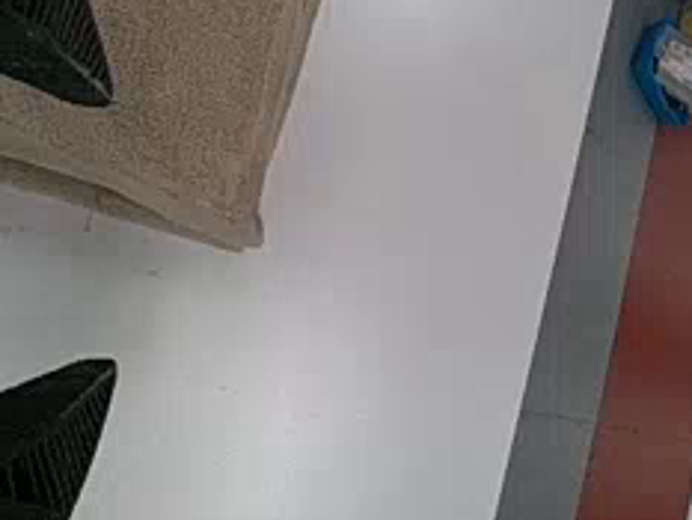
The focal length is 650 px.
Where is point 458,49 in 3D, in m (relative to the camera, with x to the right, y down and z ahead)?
(0.065, -0.122, 0.367)

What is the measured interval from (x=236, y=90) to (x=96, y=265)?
3.60 inches

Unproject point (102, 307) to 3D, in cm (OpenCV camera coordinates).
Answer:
(-9.6, 1.8, 25.6)

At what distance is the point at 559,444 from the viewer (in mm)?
1932

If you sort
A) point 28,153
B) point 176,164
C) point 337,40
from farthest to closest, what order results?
point 337,40 > point 176,164 > point 28,153

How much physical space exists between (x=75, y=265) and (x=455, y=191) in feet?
0.70

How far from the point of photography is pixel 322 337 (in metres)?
0.33

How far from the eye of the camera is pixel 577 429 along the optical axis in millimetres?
1979

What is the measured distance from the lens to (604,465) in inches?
83.24

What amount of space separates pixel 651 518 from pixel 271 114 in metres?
2.58

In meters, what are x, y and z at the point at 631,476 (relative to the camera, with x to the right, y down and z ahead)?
(0.984, 0.747, 2.241)

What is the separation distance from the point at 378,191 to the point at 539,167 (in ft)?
0.45

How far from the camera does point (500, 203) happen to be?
399 millimetres

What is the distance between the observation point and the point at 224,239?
0.27m

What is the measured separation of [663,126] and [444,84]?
210.0cm

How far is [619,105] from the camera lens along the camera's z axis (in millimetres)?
1957

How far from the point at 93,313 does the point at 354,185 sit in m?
0.14

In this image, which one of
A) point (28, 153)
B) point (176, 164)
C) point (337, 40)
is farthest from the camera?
point (337, 40)

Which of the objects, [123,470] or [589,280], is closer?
[123,470]

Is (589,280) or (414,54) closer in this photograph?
(414,54)

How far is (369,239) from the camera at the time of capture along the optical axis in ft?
1.11

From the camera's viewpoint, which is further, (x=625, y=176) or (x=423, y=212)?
(x=625, y=176)

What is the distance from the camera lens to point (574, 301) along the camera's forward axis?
1907mm
